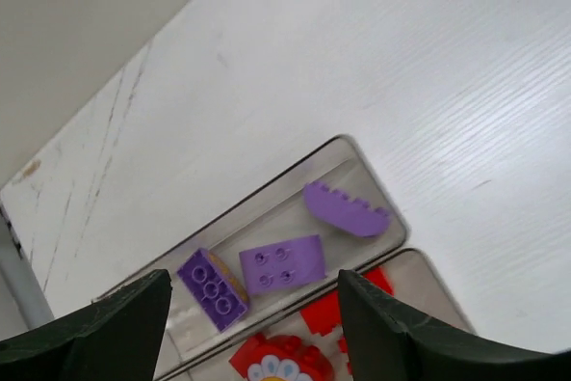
After the gripper moves 10 centimetres in its pointing direction, are the fingertips beyond the point level with the purple bricks? Return JSON. Answer: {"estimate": true}
Take the purple bricks as the reference point: in the frame, is the organizer box @ (344,142) up or down from it? Return JSON. Answer: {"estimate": "up"}
Does a leftward translation of the gripper move it toward the purple bricks? Return JSON. Answer: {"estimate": false}
Is moving left what the organizer box @ (344,142) must do to come in line with the stationary gripper? Return JSON. Answer: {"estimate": true}
